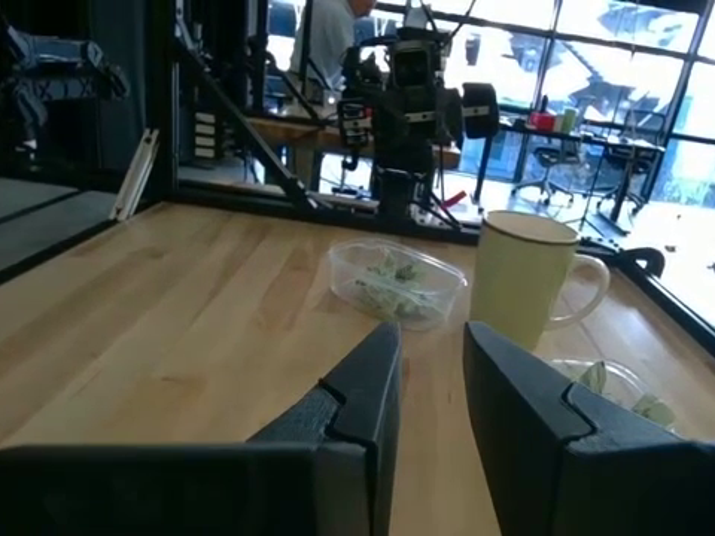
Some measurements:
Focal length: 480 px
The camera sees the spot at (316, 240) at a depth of 69.4 cm.
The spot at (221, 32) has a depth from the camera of 214.0 cm.
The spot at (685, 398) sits 41.6 cm from the camera.
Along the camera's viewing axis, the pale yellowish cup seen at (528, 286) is 43.4 cm out.
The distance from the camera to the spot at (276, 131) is 175.7 cm.
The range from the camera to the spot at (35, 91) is 78.3 cm.
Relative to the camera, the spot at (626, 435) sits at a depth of 5.9 cm.
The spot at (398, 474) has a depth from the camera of 30.7 cm.
